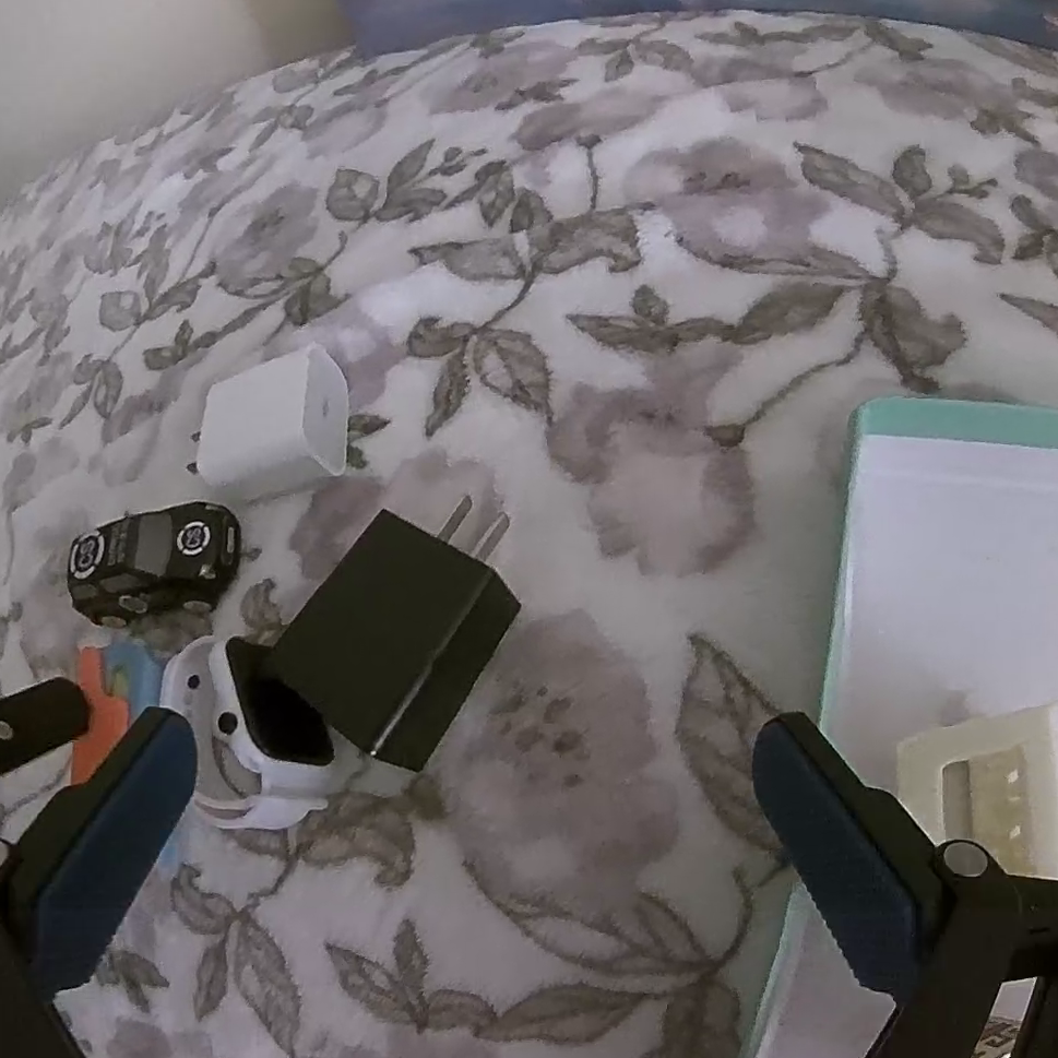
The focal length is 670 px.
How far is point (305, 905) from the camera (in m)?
0.156
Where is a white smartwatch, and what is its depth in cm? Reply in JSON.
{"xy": [260, 735], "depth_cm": 15.1}
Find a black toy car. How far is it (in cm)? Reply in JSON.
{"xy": [153, 560], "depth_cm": 19.9}
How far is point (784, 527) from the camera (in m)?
0.153
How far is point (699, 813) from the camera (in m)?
0.134
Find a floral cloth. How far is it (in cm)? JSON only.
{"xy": [620, 271], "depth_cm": 20.2}
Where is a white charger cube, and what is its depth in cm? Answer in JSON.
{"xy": [273, 426], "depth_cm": 19.6}
